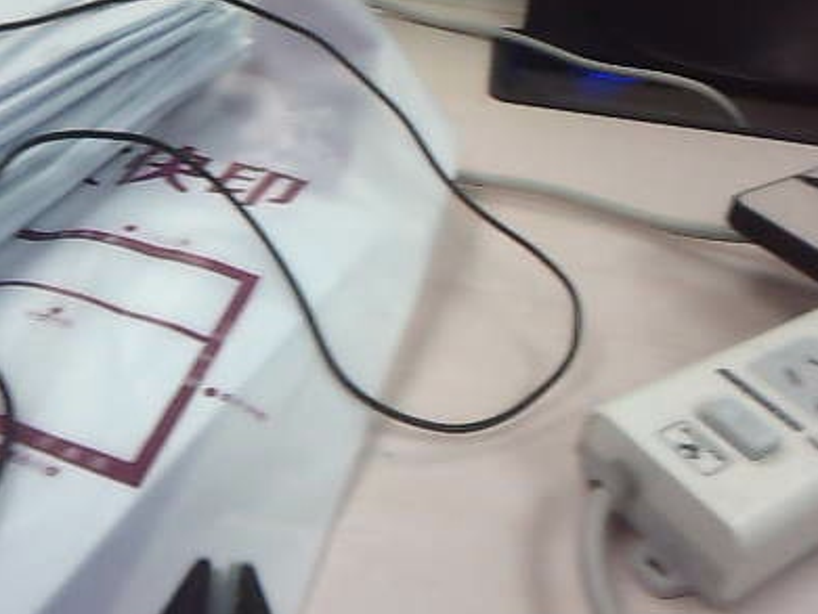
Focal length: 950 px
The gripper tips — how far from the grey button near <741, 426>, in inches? 8.9 inches
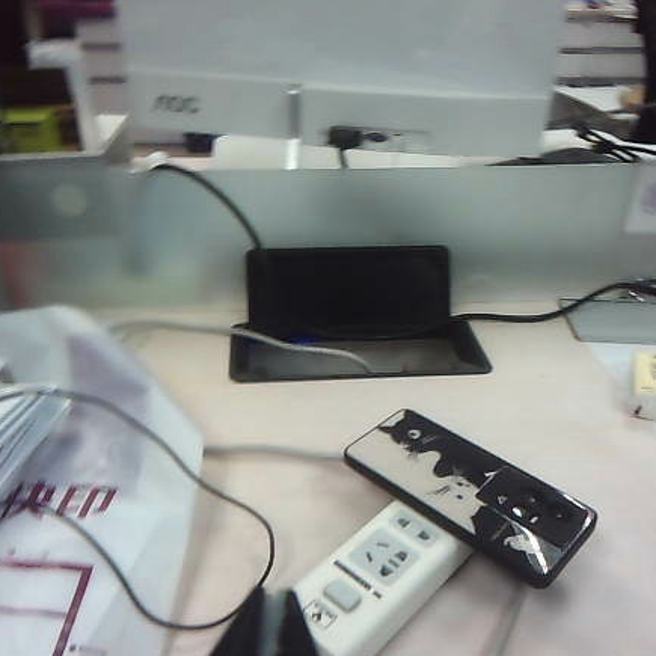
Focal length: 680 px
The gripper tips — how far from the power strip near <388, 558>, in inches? 14.4 inches
